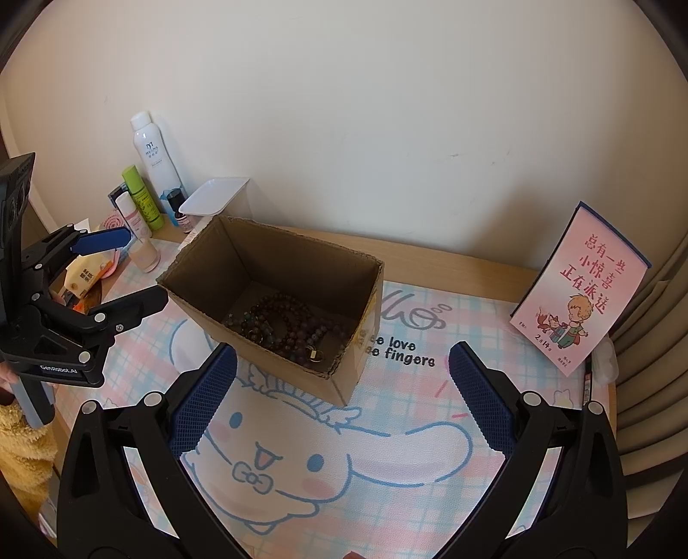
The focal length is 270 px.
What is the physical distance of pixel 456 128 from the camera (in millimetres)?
240

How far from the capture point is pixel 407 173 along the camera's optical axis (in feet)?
0.99

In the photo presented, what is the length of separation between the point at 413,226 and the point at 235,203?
0.900 feet

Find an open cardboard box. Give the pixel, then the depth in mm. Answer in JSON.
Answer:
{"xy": [275, 258], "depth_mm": 253}

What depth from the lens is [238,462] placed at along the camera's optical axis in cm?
19.2

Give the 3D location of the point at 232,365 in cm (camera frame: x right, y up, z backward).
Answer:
(-4.5, -3.8, -9.6)

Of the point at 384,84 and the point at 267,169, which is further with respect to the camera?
the point at 267,169

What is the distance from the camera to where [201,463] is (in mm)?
188

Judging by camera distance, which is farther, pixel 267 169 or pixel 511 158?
pixel 267 169

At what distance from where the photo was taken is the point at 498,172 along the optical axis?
0.841 ft

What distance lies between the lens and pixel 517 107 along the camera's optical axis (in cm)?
19.2

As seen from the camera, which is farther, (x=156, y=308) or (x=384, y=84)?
(x=384, y=84)

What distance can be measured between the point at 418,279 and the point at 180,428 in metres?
0.30

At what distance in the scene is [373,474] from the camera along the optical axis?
0.18m

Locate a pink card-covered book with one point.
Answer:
[581, 293]

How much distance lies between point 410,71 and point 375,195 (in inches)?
6.71

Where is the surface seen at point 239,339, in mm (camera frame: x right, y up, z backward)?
(-67, -44, -161)

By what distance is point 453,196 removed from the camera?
30.3 centimetres

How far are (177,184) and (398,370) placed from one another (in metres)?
0.47
